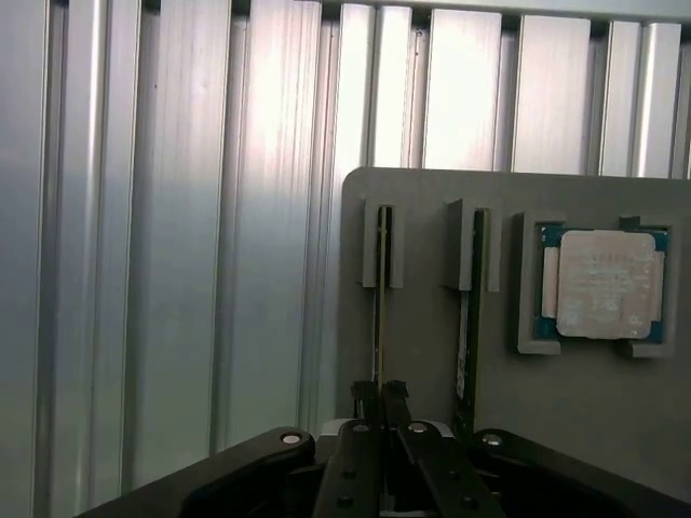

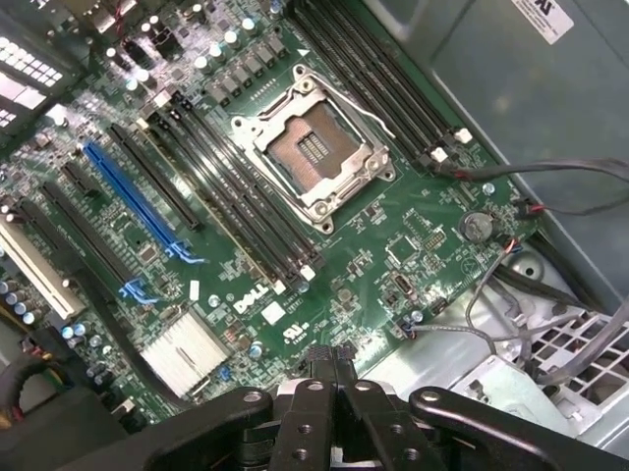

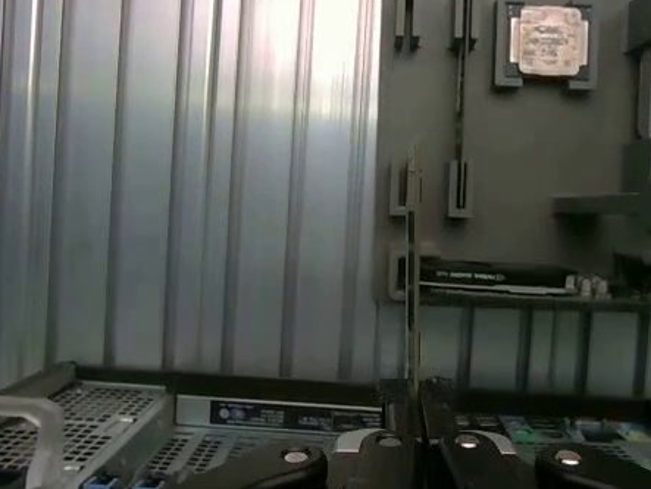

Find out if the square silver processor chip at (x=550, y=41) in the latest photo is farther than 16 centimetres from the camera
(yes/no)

Yes

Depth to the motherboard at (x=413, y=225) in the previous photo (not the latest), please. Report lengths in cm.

26.9 centimetres

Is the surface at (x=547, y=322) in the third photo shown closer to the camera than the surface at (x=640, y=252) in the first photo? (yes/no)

No

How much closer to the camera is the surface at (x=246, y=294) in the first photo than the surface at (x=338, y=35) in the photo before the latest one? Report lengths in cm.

7.7 centimetres

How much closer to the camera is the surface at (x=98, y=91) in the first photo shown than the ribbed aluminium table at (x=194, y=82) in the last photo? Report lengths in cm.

19.9 centimetres

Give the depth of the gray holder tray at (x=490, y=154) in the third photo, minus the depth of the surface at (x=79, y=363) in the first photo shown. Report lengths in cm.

17.6 centimetres

